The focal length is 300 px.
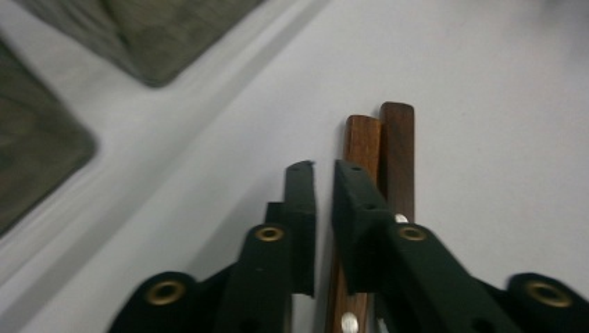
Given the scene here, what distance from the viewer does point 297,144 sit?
14.1cm

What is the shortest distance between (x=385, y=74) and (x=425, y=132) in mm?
40

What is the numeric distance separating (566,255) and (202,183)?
160mm

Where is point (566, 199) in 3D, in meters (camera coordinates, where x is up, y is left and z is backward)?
(-0.016, -0.129, -0.141)

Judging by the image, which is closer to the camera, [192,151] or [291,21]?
[192,151]

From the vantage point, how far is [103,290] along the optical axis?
4.25 inches

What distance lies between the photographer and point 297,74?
159 millimetres

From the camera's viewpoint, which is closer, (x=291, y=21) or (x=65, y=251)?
(x=65, y=251)

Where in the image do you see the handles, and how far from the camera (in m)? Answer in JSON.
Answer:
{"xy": [397, 149], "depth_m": 0.129}

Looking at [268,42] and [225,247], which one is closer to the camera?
[225,247]

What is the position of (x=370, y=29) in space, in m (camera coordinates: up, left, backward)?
(0.081, -0.046, -0.179)

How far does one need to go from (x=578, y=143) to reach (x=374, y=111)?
0.11 meters

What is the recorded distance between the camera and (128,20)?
0.11m

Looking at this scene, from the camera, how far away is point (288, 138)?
0.14 m

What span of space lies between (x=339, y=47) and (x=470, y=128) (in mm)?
82

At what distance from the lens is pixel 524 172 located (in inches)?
5.72

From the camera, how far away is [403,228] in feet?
0.23

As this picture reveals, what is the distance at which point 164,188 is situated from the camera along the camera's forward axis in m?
0.13
